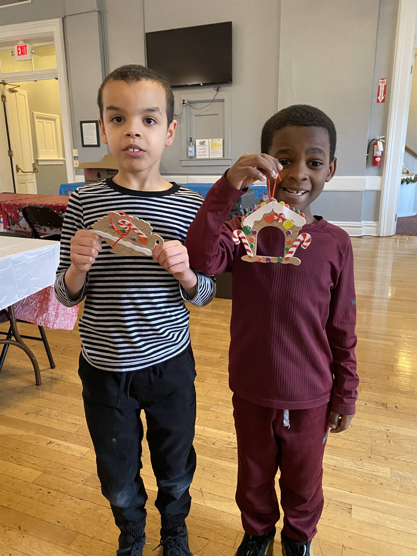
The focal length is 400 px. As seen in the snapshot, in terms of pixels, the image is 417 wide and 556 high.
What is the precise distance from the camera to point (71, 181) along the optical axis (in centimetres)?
627

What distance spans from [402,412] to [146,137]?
1.59 metres

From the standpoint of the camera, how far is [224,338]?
2.46m

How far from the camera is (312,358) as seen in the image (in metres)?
0.86

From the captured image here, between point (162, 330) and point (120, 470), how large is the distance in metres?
0.35

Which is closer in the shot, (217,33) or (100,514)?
(100,514)

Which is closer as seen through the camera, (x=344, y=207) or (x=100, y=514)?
(x=100, y=514)

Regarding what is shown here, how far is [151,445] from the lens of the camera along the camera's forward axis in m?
0.98

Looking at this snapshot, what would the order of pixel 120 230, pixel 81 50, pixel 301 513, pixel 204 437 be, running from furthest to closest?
1. pixel 81 50
2. pixel 204 437
3. pixel 301 513
4. pixel 120 230

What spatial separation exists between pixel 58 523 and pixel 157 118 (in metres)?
1.18

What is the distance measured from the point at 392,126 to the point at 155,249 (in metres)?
4.95

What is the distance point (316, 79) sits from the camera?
15.8 feet

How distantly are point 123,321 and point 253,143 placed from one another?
4.86 m

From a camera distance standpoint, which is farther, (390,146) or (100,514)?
(390,146)

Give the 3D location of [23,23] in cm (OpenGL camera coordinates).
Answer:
(-267, 367, -573)

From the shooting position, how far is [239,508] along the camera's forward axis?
1054mm

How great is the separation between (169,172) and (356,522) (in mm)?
5249

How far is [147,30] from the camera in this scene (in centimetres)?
539

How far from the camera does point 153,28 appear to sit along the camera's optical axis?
536cm

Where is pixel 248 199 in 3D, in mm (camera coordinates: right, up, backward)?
(305, 598, -3047)

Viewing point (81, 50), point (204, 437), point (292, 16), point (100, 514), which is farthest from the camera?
point (81, 50)

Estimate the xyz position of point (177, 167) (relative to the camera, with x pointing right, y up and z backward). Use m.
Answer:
(-0.44, 1.60, -5.73)

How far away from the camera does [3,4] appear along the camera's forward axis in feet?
19.1
